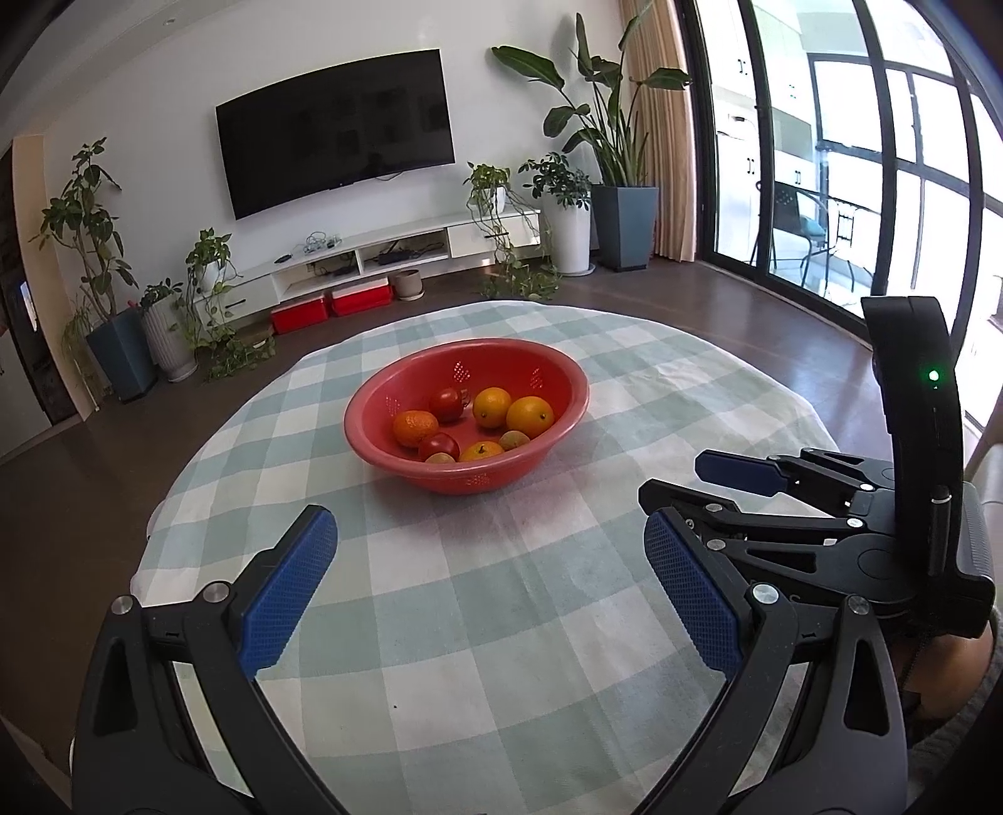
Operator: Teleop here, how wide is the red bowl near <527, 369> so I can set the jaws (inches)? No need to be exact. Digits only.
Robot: 7
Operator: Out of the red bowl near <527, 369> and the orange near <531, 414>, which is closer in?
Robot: orange
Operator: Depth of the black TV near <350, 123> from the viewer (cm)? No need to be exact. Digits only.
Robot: 163
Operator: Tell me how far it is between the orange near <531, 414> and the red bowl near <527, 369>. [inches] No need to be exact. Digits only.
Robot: 3
